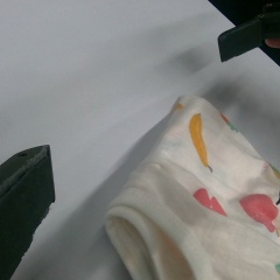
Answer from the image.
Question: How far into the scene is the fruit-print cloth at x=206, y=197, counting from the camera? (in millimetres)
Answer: 132 millimetres

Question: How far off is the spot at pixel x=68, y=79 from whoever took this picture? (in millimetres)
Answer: 176 millimetres

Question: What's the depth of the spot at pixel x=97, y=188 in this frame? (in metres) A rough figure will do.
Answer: 0.14 metres

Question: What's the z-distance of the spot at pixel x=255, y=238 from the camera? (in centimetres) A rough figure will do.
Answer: 13 centimetres

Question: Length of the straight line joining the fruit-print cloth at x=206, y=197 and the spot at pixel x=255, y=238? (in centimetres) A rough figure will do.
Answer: 3 centimetres

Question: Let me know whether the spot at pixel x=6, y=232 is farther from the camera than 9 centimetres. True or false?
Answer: false

